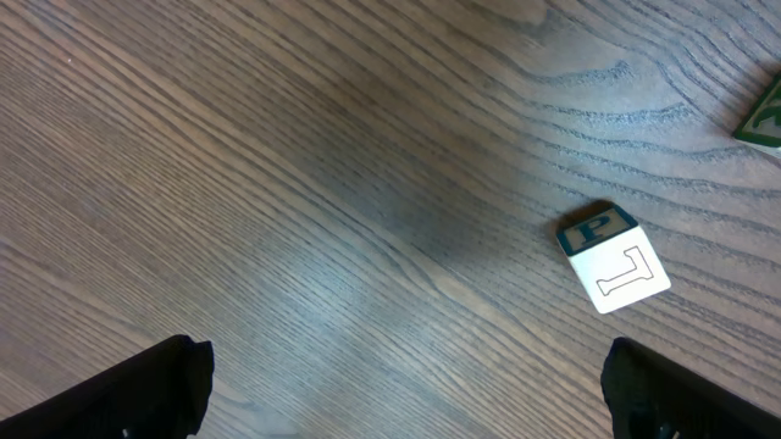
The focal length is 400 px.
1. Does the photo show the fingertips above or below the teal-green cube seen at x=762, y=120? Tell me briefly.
In the photo, the fingertips are below the teal-green cube seen at x=762, y=120.
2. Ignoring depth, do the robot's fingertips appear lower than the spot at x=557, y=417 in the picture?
No.
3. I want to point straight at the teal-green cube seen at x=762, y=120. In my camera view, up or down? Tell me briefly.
Needs to go up.
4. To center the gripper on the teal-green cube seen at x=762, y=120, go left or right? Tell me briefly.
I'd say right.
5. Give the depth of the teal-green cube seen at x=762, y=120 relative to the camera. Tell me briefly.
Depth: 14.7 cm.
